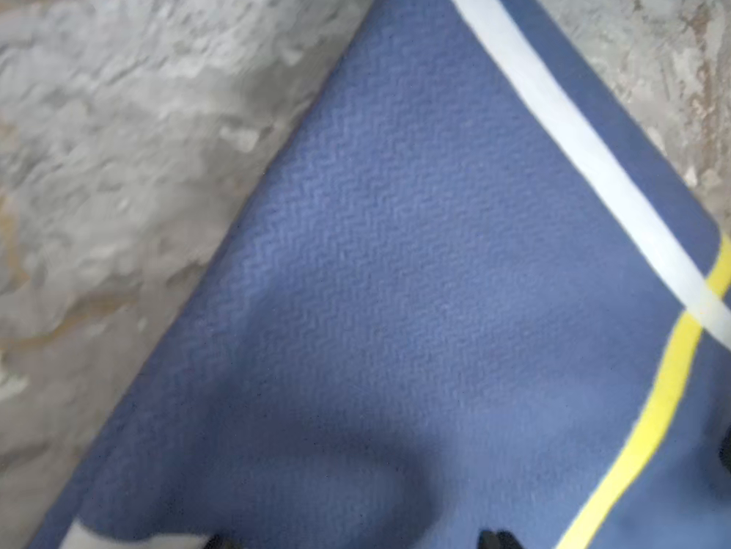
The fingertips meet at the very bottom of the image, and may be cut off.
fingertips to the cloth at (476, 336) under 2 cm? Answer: no
